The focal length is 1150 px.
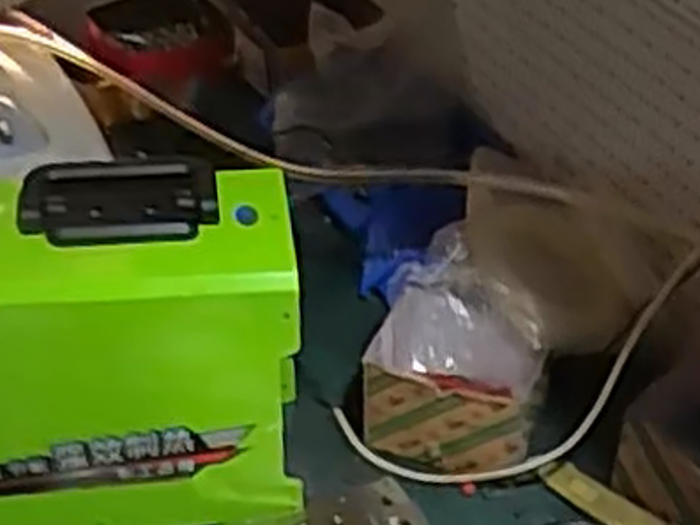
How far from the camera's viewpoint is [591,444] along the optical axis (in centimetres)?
94.8

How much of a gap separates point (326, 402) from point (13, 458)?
270mm

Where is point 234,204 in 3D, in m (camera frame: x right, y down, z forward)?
(-0.078, -0.039, 0.832)

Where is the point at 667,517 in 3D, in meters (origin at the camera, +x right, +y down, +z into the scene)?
(0.251, 0.202, 0.876)

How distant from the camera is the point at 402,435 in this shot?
3.102 feet

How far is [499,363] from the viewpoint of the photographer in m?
0.932

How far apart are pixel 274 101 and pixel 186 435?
53.3 cm

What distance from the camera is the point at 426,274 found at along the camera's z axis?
922 mm

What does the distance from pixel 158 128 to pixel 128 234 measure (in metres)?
0.494

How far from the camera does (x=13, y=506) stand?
0.863 m

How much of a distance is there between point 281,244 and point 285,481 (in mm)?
209

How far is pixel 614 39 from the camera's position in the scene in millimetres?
1006

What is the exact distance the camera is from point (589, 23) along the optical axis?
1.023m

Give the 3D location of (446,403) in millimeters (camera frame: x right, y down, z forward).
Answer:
(76, 112, 901)

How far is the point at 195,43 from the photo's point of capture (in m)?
1.415

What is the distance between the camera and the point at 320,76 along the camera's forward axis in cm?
124.3
